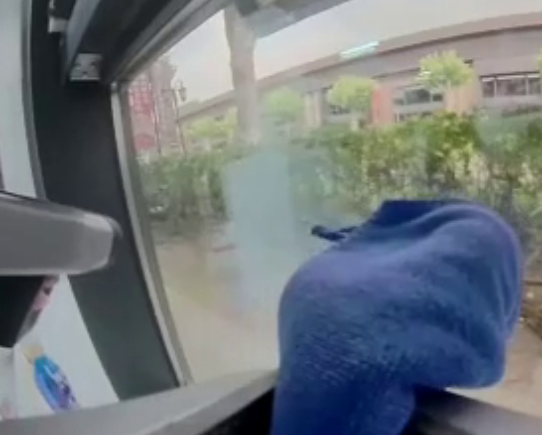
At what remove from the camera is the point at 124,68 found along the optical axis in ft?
1.22

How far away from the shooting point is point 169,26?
10.56 inches

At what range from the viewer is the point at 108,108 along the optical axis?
0.44 meters

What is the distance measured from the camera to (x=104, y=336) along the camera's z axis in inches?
18.29

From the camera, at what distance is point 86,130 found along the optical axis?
42.1cm

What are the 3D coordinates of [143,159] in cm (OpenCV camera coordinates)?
(-20.7, -9.3, 47.4)

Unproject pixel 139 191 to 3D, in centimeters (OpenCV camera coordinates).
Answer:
(-21.7, -4.2, 48.5)

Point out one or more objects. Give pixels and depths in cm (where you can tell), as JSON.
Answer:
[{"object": "cloth", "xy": [384, 348]}, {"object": "dark frame post", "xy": [139, 332], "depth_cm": 50.6}]

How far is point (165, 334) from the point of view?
536mm

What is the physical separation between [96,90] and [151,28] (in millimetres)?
210

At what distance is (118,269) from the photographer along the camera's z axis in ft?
1.56

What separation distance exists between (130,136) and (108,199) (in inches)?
4.20

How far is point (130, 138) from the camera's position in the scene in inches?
18.40
